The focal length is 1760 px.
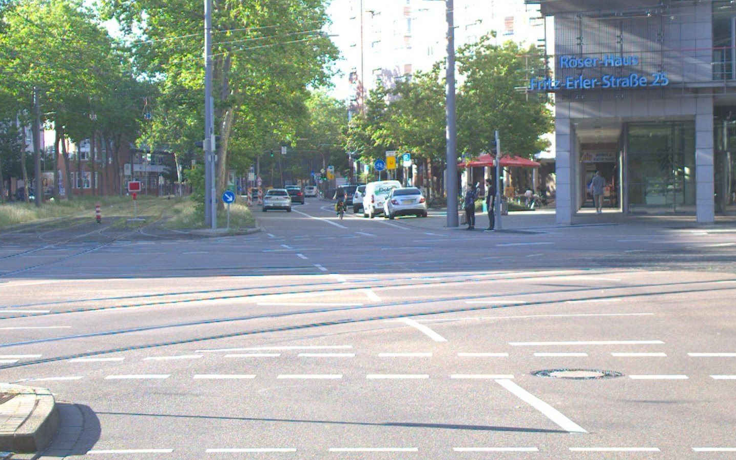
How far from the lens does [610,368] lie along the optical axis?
15.0 m

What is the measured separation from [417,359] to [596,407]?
12.0 feet

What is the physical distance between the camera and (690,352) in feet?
53.7

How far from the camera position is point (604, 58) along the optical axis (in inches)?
2466

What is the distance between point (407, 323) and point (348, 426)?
8.59 m

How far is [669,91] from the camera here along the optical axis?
2488 inches

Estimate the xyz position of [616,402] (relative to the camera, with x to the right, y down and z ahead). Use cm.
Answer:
(178, 123, 1264)

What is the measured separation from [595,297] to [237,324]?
617 centimetres

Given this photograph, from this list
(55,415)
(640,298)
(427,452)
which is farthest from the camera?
(640,298)

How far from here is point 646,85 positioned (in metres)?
62.4

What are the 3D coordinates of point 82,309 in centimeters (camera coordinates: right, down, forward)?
(-375, 103, 2314)

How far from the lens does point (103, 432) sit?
11.2m

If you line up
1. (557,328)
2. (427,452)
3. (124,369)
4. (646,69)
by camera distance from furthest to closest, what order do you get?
1. (646,69)
2. (557,328)
3. (124,369)
4. (427,452)

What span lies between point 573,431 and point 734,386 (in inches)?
113

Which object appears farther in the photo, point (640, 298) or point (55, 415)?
point (640, 298)

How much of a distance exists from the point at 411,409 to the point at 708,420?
2072 mm

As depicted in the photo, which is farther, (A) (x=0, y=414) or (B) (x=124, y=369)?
(B) (x=124, y=369)

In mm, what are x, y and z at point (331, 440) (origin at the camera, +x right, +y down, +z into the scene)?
(-220, 1277, 10746)

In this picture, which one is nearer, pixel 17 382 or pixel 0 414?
pixel 0 414

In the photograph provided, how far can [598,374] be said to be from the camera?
14.6 m

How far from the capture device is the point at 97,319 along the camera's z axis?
20.7 metres

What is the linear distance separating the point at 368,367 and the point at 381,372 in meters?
0.51

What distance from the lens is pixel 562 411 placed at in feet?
39.7
